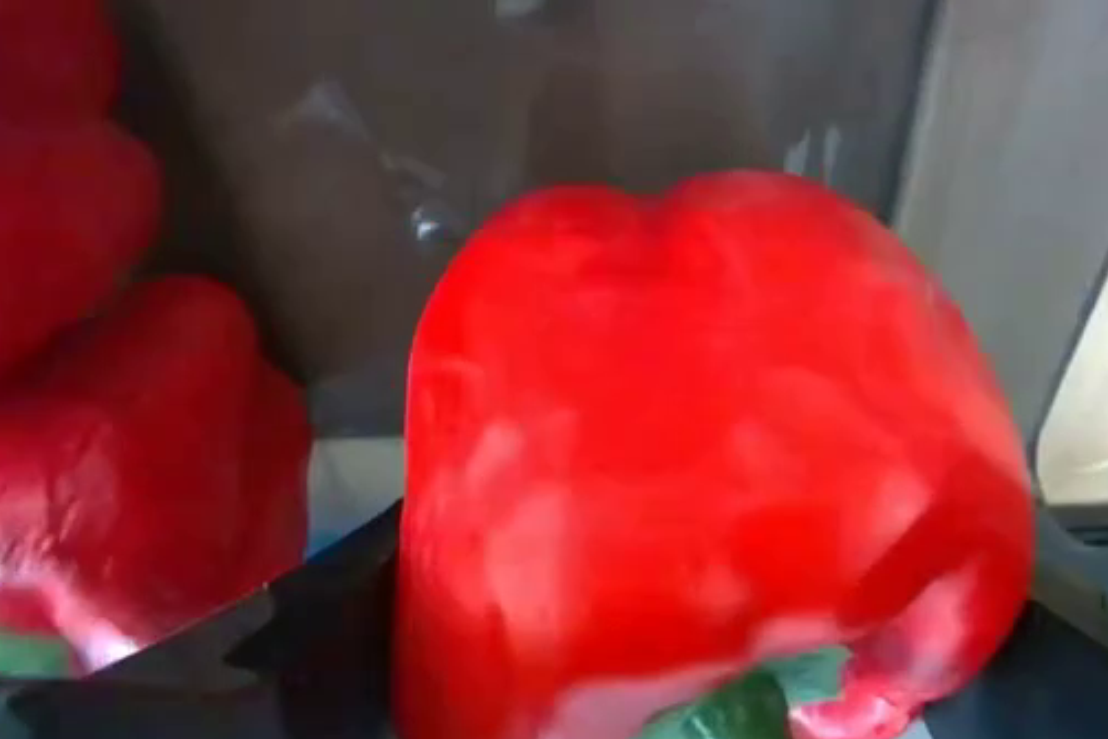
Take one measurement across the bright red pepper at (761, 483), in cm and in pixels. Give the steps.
True size ≈ 6.3 cm
Edge pixels: (407, 483), (1029, 483)
Size in pixels = 1029 - 407 = 622 px
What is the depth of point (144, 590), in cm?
9.6
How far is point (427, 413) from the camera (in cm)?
7.6
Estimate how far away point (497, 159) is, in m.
0.13
